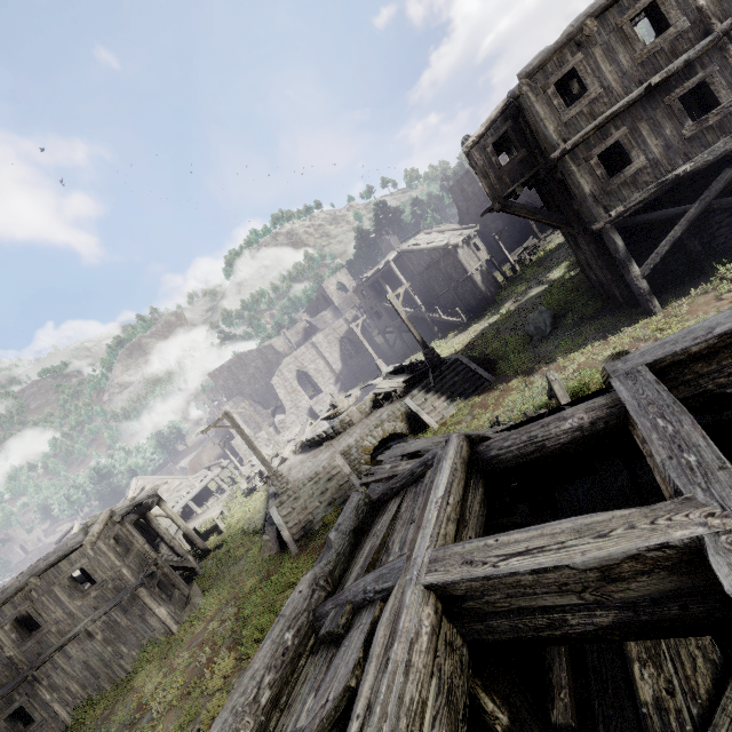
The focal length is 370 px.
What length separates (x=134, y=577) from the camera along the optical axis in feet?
50.3

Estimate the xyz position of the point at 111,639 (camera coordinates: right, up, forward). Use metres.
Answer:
(-10.22, -11.00, 14.70)

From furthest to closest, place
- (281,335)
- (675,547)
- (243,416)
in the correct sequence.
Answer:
1. (281,335)
2. (243,416)
3. (675,547)

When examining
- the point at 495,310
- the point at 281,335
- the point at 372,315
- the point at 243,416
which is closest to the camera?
the point at 495,310

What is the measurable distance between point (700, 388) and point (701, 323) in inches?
29.6

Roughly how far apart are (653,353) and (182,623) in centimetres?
1883

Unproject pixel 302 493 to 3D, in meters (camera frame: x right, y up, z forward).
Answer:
(-2.89, -5.81, 16.67)

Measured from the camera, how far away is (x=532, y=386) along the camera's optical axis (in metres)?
14.2

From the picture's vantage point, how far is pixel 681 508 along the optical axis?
250cm

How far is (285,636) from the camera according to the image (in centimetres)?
433

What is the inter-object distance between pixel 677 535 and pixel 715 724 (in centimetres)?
314

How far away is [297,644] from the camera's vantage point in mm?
4312

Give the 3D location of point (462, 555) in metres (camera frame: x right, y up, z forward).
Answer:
(0.88, -1.73, 3.35)

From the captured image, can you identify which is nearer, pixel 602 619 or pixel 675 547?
pixel 675 547

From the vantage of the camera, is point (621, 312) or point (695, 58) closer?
point (695, 58)

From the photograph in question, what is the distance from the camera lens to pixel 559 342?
1633 cm

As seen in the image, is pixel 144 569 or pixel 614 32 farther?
pixel 144 569

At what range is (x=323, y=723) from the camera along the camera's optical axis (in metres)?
2.74

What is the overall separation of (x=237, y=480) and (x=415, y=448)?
112 feet

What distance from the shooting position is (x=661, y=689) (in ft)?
13.8

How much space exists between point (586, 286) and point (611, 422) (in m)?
20.1

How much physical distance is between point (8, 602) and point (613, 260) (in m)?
27.3

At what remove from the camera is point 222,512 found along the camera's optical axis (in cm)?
2694
